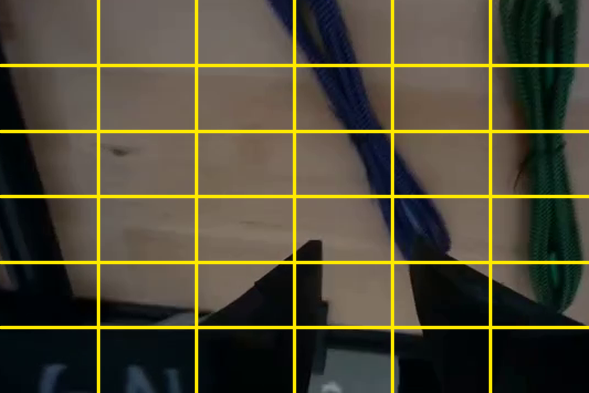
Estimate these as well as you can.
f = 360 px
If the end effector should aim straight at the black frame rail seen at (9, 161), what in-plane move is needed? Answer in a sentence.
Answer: Move 21.1cm to the left and 0.2cm up.
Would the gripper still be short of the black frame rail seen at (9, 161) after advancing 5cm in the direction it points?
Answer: yes
